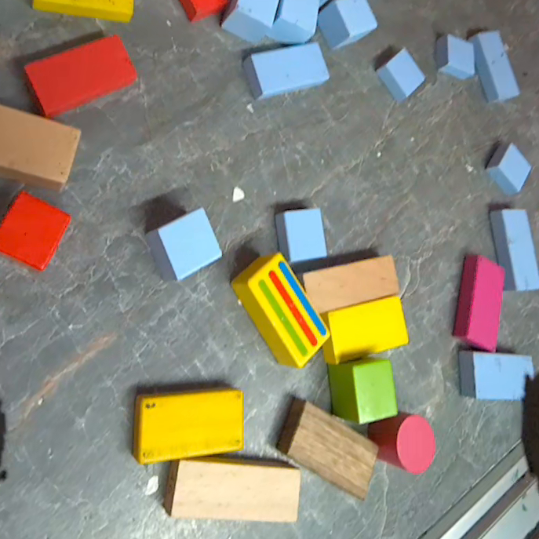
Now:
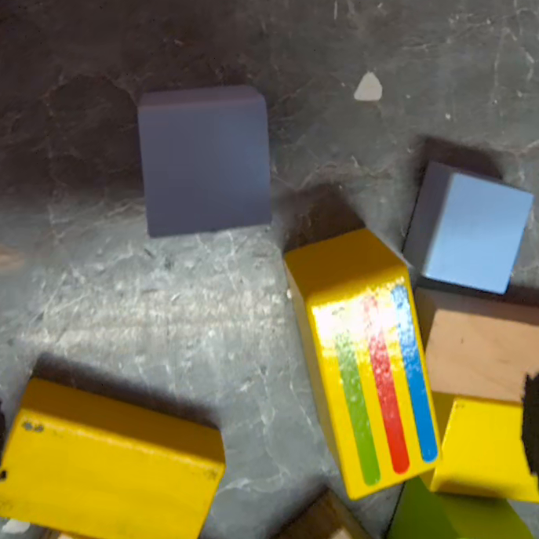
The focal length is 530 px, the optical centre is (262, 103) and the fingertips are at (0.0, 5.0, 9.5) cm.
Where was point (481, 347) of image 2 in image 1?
[329, 284]
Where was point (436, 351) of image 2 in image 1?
[310, 292]
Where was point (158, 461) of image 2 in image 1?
[212, 398]
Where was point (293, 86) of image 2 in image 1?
[206, 206]
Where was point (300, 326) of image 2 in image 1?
[249, 310]
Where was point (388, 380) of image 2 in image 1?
[294, 305]
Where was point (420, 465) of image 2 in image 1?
[322, 338]
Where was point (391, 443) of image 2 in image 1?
[305, 333]
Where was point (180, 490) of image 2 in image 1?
[226, 411]
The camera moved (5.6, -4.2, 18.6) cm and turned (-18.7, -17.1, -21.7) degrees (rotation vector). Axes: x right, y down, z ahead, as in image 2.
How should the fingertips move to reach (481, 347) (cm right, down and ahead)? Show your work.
Same point in image 1: (329, 284)
Lens distortion: small
Without the rotation = (329, 284) rotated by (18.7, 17.1, 21.7) degrees = (446, 155)
Parallax in y = 155 − 347 = -192 px
Pixels from centre = 155 − 103 = 52 px
Depth = (focal length × move down − pixels from centre × move ahead) / parallax = (530 × (-4.2) − 52 × 18.6) / (-192) = (-2226 − 967.2) / (-192) = -3193.2 / (-192) = 16.6 cm
Right of the camera ≈ 6.9 cm
Down from the camera ≈ 7.2 cm
Offset = (right, down, depth) − fingertips = (6.9, 7.2, 16.6) − (0.0, 5.0, 9.5) = (6.9, 2.2, 7.1) cm
Would closing now pinch that exact spot? no
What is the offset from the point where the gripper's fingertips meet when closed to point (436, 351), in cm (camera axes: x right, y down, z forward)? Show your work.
Same point in image 1: (310, 292)
Lens distortion: small
Without the rotation = (310, 292) rotated by (18.7, 17.1, 21.7) degrees = (425, 154)
Parallax in y = 154 − 351 = -197 px
Pixels from centre = 154 − 103 = 51 px
Depth = (focal length × move down − pixels from centre × move ahead) / parallax = (530 × (-4.2) − 51 × 18.6) / (-197) = (-2226 − 948.6) / (-197) = -3174.6 / (-197) = 16.1 cm
Right of the camera ≈ 5.3 cm
Down from the camera ≈ 7.1 cm
Offset = (right, down, depth) − fingertips = (5.3, 7.1, 16.1) − (0.0, 5.0, 9.5) = (5.3, 2.1, 6.6) cm
Would closing now pinch that exact spot? no
